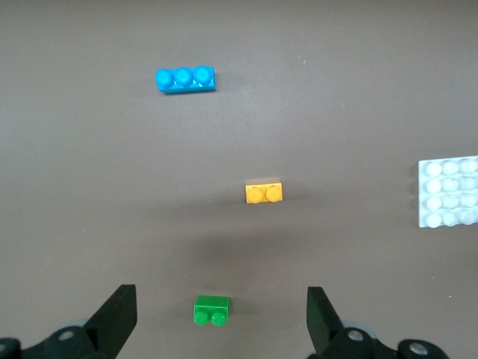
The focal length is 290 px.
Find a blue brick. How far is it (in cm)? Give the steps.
Position in the image: (184, 80)
Edge pixels: (157, 82), (214, 78)
Span in the image = √((214 − 157)² + (82 − 78)²) = 57 px
True span ≈ 9.1 cm
Distance = focal length × true span ÷ span in the image = 290 × 9.1 ÷ 57 = 46.3 cm
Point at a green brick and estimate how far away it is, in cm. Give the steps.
Position in the image: (211, 308)
Edge pixels: (194, 310), (228, 311)
Span in the image = √((228 − 194)² + (311 − 310)²) = 34 px
True span ≈ 6.1 cm
Distance = focal length × true span ÷ span in the image = 290 × 6.1 ÷ 34 = 52.0 cm
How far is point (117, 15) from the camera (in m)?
0.50
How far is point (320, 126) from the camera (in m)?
0.52
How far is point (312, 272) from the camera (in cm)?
55.9
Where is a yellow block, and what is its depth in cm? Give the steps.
Position in the image: (269, 191)
Edge pixels: (245, 193), (281, 191)
Span in the image = √((281 − 245)² + (193 − 191)²) = 36 px
True span ≈ 6.2 cm
Distance = focal length × true span ÷ span in the image = 290 × 6.2 ÷ 36 = 49.9 cm
